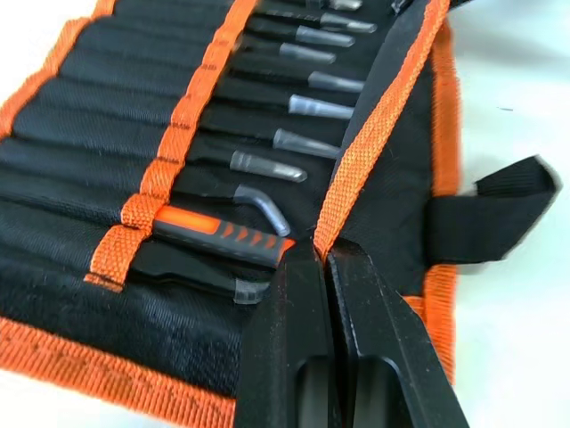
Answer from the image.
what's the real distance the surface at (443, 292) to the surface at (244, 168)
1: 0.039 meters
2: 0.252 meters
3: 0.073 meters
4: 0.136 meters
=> 3
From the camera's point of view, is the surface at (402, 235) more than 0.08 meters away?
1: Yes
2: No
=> 1
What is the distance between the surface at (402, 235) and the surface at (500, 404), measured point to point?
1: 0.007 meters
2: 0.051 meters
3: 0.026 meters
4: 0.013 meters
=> 2
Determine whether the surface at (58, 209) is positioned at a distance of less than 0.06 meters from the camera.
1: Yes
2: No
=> 2
